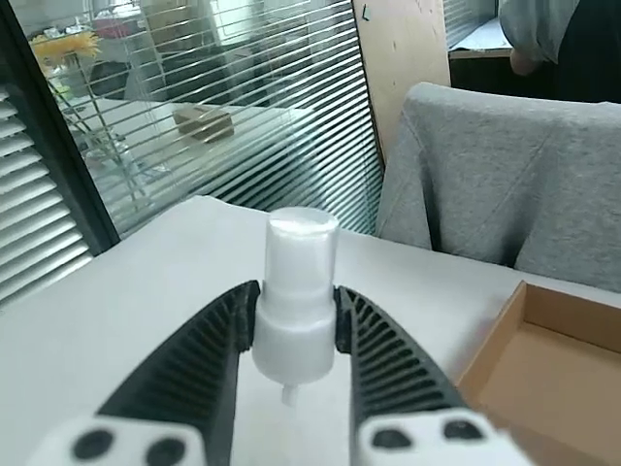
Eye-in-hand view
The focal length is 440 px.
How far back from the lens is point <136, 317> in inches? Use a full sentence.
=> Point <136, 317> is at a depth of 21.7 inches.
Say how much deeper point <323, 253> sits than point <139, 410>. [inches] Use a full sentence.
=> From the viewpoint, point <323, 253> is farther than point <139, 410> by approximately 1.8 inches.
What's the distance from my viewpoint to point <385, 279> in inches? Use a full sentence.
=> The distance from the camera to point <385, 279> comes out to 21.0 inches.
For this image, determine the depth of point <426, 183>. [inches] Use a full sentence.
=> The range from the camera to point <426, 183> is 22.0 inches.
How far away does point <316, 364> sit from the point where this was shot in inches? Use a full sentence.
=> Point <316, 364> has a depth from the camera of 5.4 inches.
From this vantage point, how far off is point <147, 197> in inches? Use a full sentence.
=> Point <147, 197> is at a depth of 31.5 inches.
